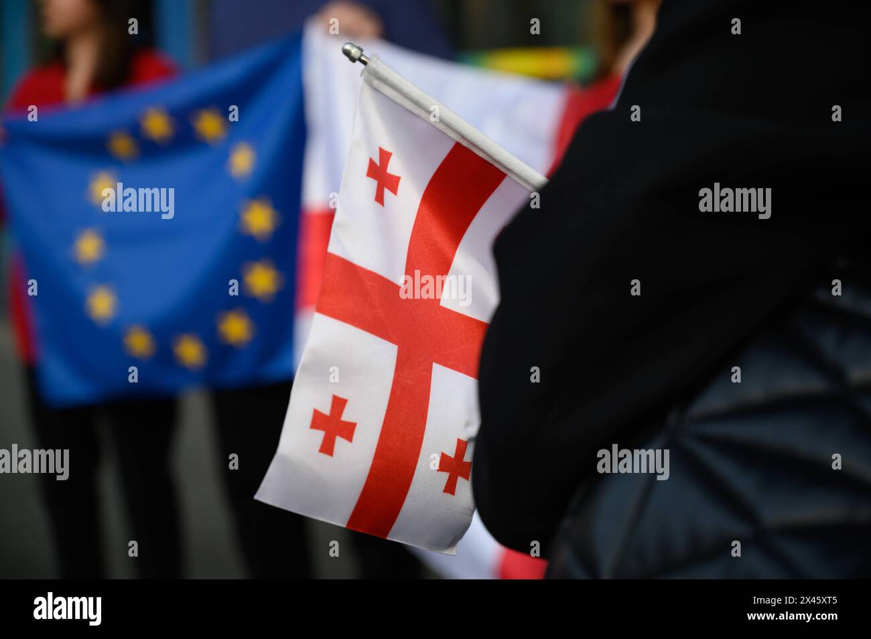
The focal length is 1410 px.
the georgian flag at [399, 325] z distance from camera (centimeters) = 65.2
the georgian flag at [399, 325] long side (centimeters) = 19.9
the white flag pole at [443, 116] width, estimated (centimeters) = 1.0
